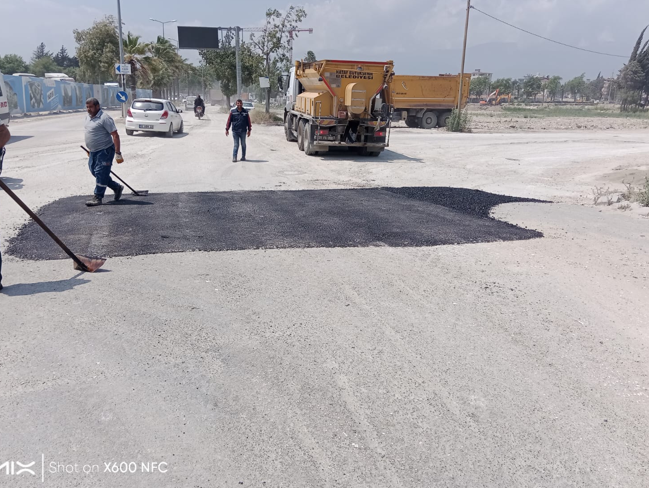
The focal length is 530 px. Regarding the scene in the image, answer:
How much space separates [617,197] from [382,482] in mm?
9202

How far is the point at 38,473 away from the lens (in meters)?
2.66

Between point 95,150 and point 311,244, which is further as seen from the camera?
point 95,150

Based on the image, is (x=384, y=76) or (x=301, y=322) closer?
(x=301, y=322)

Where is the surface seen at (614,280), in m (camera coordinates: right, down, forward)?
(3.06, 0.38, 5.64)

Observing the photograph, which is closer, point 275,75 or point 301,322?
point 301,322

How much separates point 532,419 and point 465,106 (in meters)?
32.2

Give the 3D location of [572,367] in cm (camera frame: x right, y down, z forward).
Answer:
(179, 89, 385)

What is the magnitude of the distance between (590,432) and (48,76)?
6202cm

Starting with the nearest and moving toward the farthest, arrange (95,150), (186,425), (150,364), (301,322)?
1. (186,425)
2. (150,364)
3. (301,322)
4. (95,150)

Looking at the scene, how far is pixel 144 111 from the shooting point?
20950 mm

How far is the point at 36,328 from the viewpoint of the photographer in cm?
415

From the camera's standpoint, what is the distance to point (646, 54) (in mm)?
79738

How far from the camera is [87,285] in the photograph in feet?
16.7

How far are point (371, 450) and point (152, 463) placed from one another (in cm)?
116

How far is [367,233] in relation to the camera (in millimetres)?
7290

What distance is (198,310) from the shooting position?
15.2 ft

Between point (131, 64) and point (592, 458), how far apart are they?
3874cm

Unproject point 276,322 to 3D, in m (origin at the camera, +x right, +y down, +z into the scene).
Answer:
(-0.40, 0.65, 4.43)

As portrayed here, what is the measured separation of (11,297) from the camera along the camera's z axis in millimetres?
4767

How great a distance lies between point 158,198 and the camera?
934 centimetres

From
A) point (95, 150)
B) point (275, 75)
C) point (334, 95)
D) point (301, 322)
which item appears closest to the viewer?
point (301, 322)

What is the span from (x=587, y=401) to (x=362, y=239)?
3.92 metres
